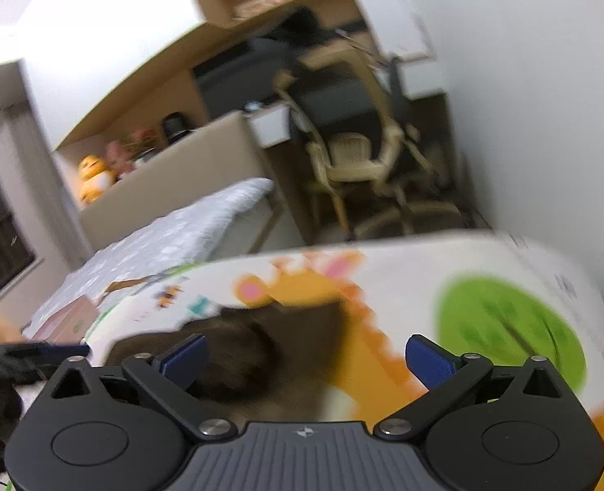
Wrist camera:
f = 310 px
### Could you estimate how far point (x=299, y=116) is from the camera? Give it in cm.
126.9

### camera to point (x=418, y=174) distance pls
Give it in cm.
110.2

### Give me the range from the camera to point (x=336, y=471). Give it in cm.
4.4

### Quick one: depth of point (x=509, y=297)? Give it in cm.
22.6

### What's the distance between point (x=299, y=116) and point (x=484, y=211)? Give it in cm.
94.3

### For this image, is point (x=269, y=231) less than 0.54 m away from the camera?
no

